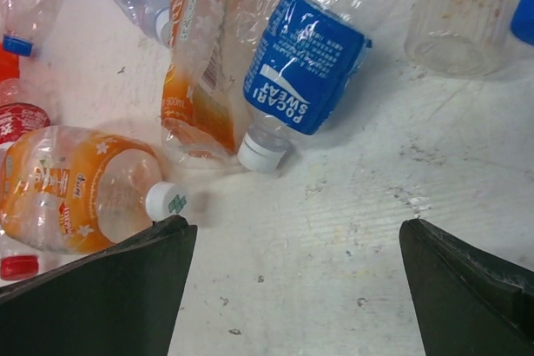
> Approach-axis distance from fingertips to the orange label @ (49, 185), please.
That'd be 4.4 inches.
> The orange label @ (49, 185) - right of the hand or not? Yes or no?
No
